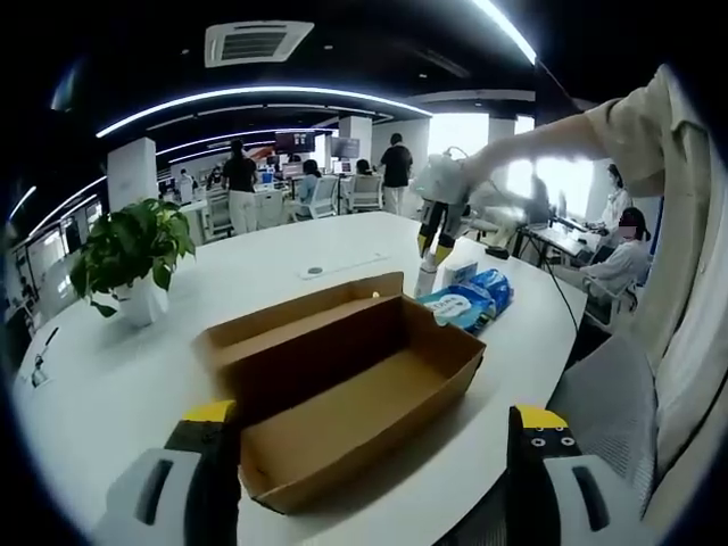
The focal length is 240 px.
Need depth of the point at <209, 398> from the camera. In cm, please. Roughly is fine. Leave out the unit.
27
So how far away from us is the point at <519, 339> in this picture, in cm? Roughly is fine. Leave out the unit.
41
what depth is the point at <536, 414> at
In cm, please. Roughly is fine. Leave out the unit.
8
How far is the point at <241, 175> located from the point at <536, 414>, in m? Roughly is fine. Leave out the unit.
2.91
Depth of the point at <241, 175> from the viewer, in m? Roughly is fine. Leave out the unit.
2.11
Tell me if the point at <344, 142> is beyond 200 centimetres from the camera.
Yes
